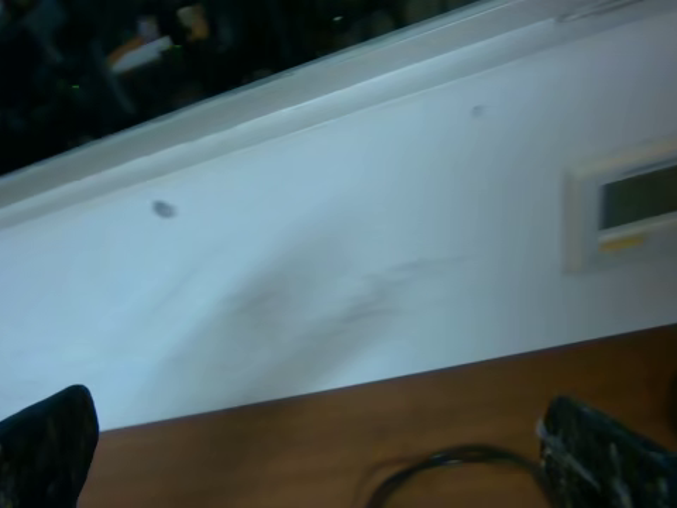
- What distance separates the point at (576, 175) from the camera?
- Approx. 38.7cm
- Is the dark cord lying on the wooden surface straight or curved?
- The cord is bent into a curve.
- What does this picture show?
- It shows a tilted, slightly blurry view of a pale wall above a brown wooden surface, with a small screened device on the right and dark gripper fingers in the lower corners.
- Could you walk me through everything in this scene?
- A pale, bluish-white wall with a few dark spots and soft shadows fills the middle of the tilted view, with a device with a small screen at the right. Below it is a brown wooden surface with a curved black cord, and above a white ledge is a dark area with indistinct shapes. Two dark gripper fingers poke in at the lower corners.
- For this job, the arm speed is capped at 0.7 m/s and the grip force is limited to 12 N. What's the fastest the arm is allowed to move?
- 0.7 m/s
